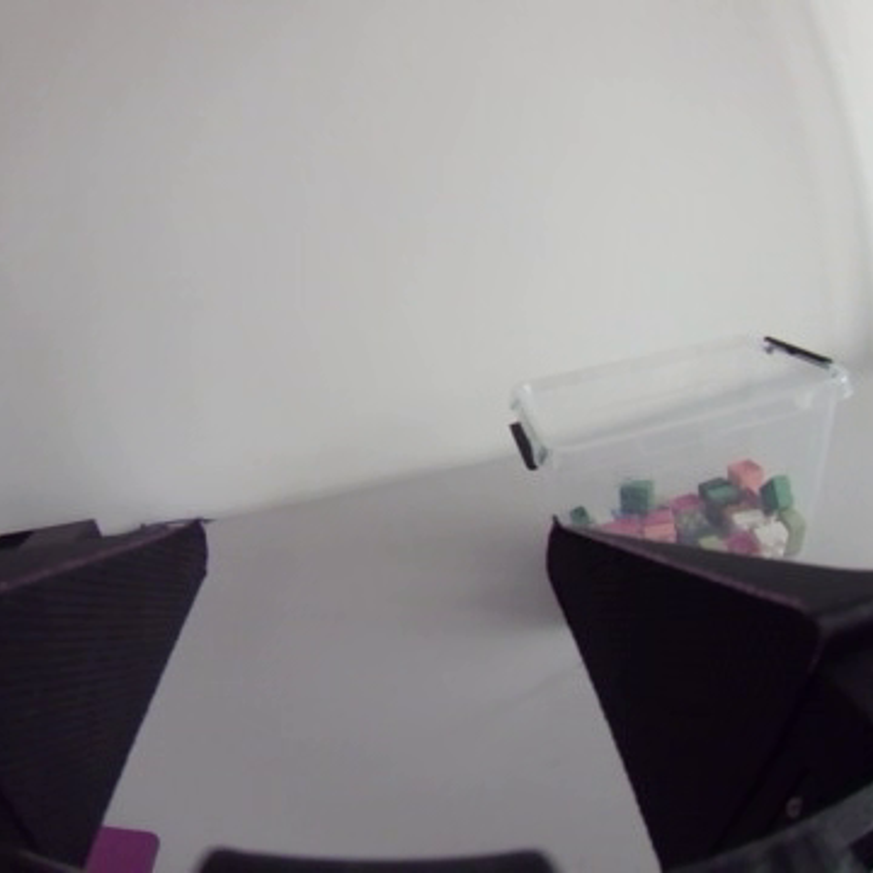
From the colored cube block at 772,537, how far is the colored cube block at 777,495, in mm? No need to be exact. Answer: 48 mm
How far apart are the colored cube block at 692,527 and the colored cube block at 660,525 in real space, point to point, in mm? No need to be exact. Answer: 32 mm
